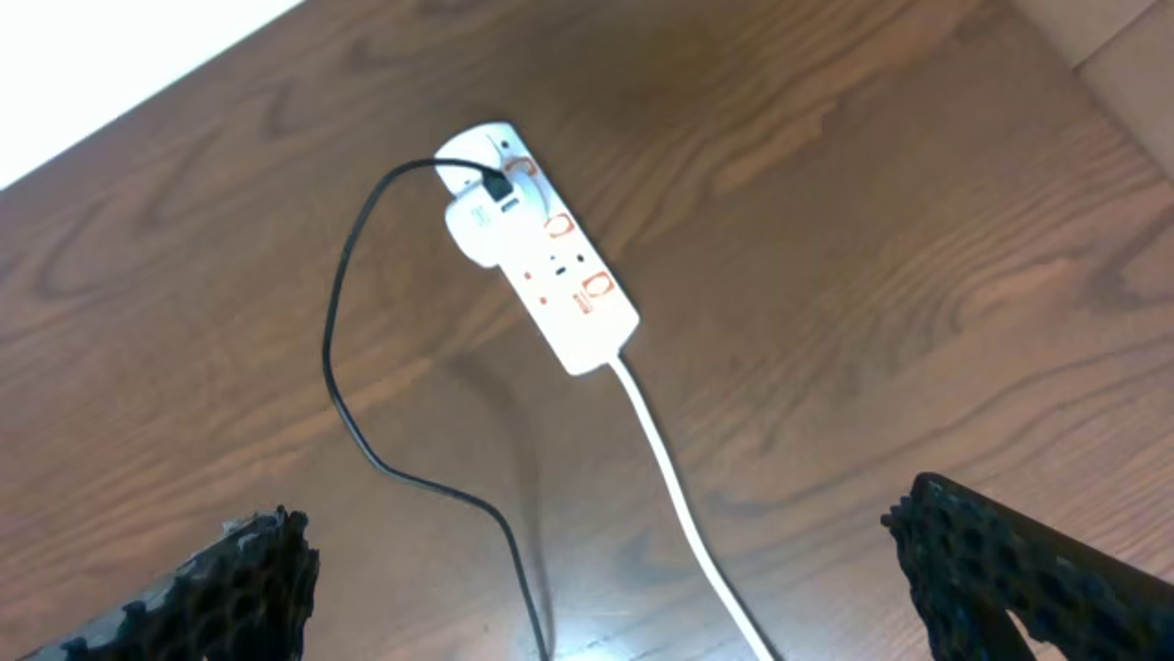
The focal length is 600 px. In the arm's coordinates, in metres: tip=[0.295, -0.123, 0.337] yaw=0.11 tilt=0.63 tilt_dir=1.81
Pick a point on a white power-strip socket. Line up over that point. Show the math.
White power-strip socket: at (551, 265)
Where the gripper would land: (627, 467)
Gap right in the picture ≈ -0.054 m
Gap up in the picture ≈ 0.144 m
Picture right, in the arm's axes = (cos(yaw), sin(yaw)) = (cos(0.11), sin(0.11)) = (0.994, 0.110)
Picture up, in the arm's axes = (-sin(yaw), cos(yaw)) = (-0.110, 0.994)
Move = gap right × picture right + gap up × picture up = -0.054 × (0.994, 0.110) + 0.144 × (-0.110, 0.994) = (-0.070, 0.137) m
New position = tip + move = (0.295, -0.123) + (-0.070, 0.137) = (0.225, 0.014) m
Distance to move = √((-0.070)² + 0.137²) = 0.154 m
Lined up to begin with (within 0.02 m)? 0.154 ≥ 0.02, so no
